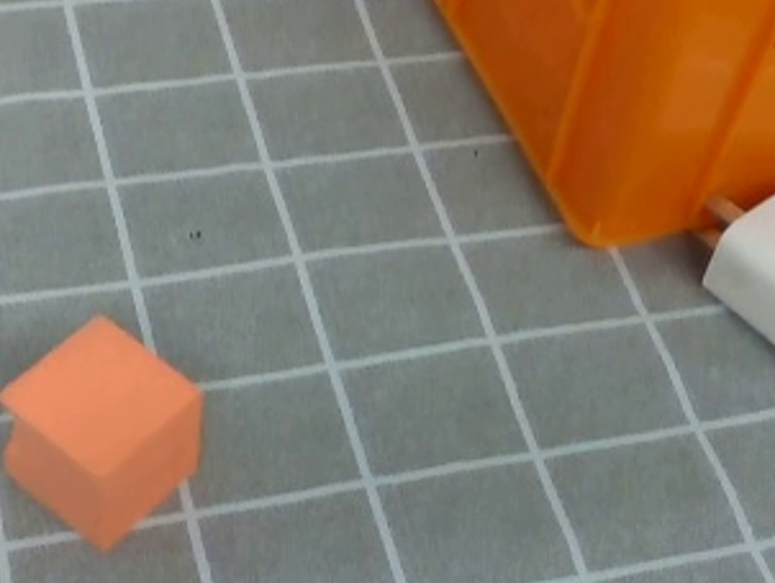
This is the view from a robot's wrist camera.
**Question:** How much is the width of the orange cube (cm)? Reply in plain English.
**Answer:** Something like 4.9 cm.

